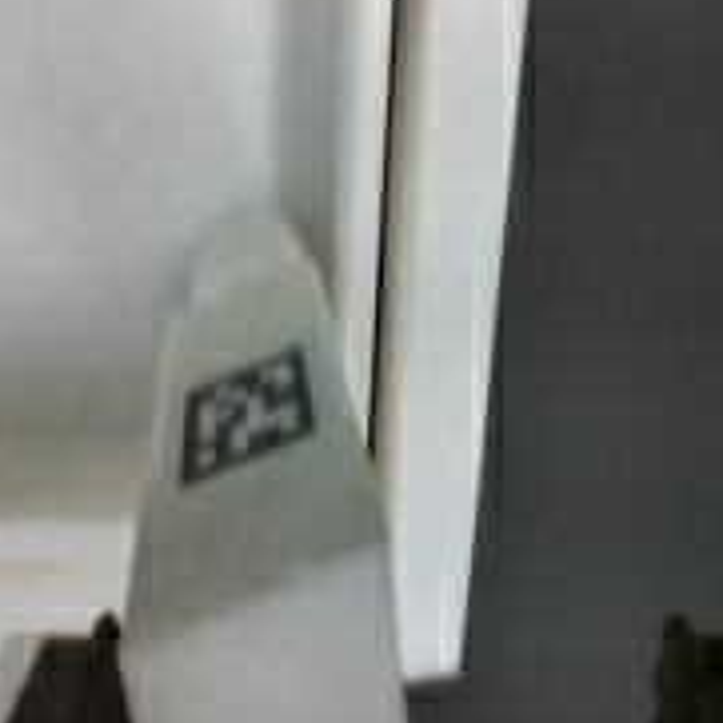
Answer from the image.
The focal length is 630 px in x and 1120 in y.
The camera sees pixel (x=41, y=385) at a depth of 15.9 cm.
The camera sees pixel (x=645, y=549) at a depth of 20.3 cm.
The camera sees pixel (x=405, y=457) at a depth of 15.0 cm.
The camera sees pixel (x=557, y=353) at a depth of 18.4 cm.
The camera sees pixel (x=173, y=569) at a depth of 7.8 cm.
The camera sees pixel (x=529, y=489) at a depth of 19.2 cm.
